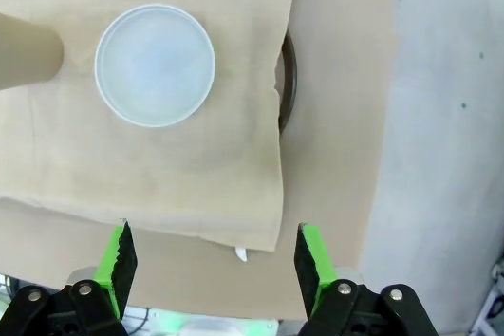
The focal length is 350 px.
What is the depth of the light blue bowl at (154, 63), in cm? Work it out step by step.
Physical size ~ 11.5 cm
Edges: (155, 4), (155, 126)
Apparent size = 126 - 4 = 122 px
Depth = focal length * physical size / apparent size = 350 * 11.5 / 122 = 33.0 cm
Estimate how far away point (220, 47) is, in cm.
34.6
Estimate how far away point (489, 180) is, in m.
1.23
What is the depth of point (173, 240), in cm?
40.6
